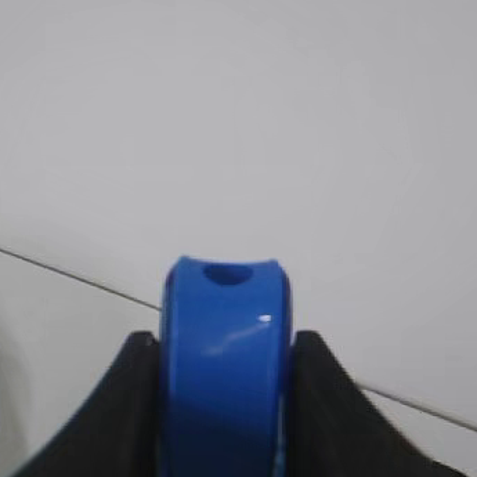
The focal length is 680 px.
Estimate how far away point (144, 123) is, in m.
0.451
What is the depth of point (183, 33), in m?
0.540
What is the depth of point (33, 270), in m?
0.356
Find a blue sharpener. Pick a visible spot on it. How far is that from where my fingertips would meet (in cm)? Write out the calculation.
Where the fingertips would meet: pixel (218, 350), depth: about 12.1 cm
Blue sharpener: pixel (224, 311), depth: about 10.0 cm
Ahead = object depth - fingertip depth = 10.0 - 12.1 = -2.1 cm
Right of the fingertips: about 0.1 cm
Down from the fingertips: about -1.0 cm
Straight-line distance = sqrt(ahead^2 + right^2 + down^2) = sqrt((-2.1)^2 + 0.1^2 + (-1.0)^2) = 2.3 cm
